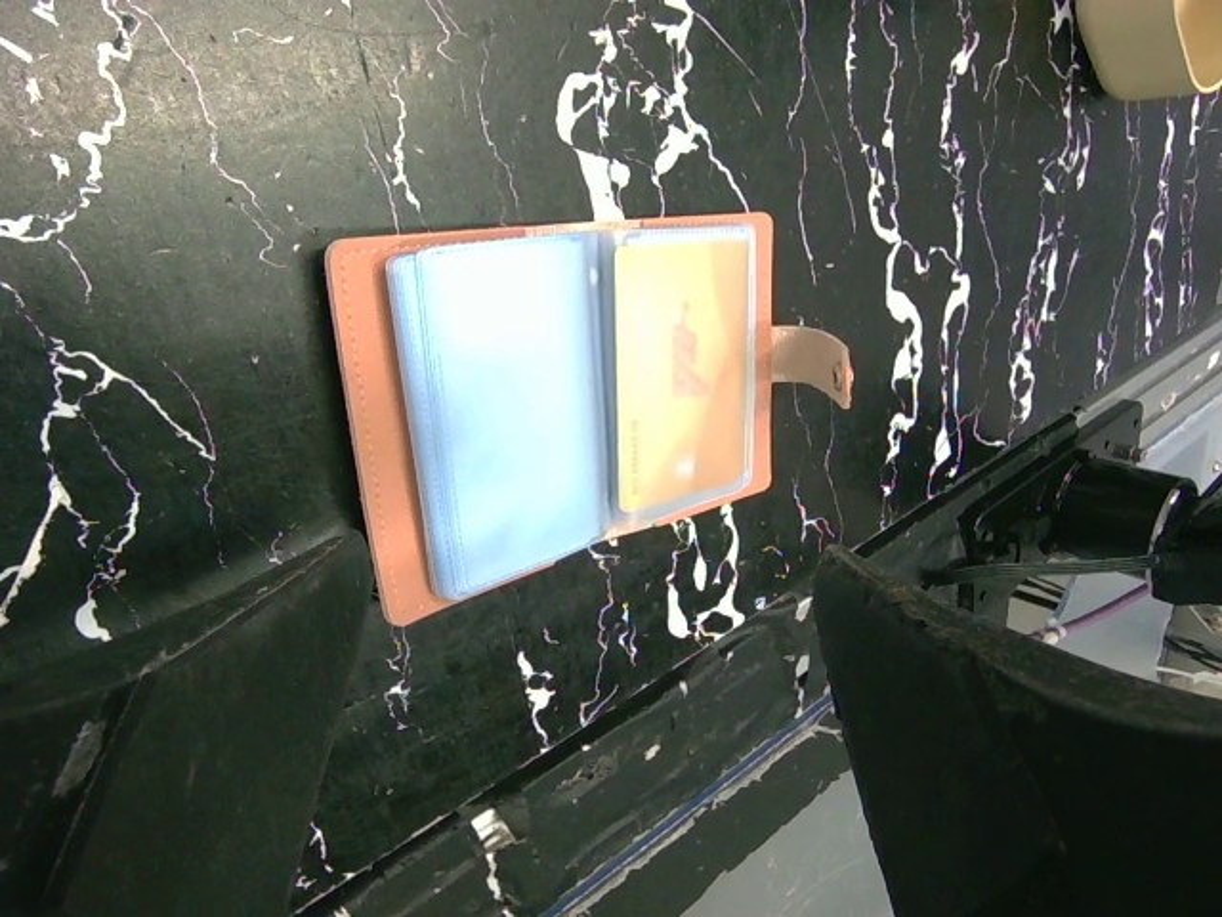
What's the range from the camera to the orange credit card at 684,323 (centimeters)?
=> approx. 24.4 cm
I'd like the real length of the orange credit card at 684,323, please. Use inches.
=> approx. 3.6 in
